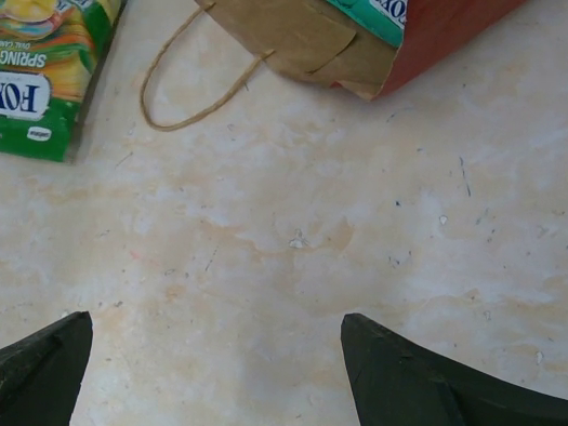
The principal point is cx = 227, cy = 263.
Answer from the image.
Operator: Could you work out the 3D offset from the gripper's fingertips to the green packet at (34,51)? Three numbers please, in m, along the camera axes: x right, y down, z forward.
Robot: (-0.147, -0.185, 0.177)
